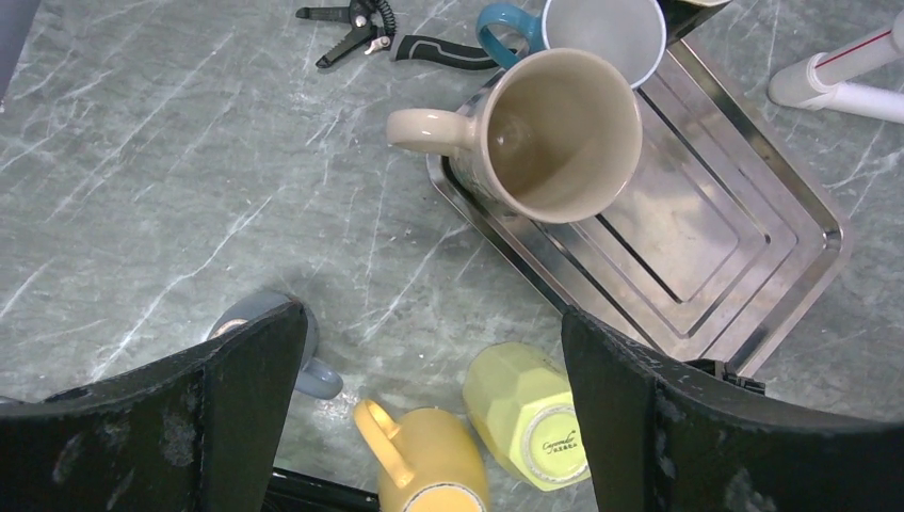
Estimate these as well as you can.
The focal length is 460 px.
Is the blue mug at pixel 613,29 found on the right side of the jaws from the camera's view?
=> Yes
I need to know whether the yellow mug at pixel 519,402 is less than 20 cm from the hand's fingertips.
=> Yes
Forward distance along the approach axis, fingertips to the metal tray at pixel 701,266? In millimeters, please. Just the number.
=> 178
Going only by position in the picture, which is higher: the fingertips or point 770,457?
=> The fingertips
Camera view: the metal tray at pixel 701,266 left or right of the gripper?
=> right
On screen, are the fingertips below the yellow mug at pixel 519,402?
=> No
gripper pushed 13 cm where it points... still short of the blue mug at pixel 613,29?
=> Yes
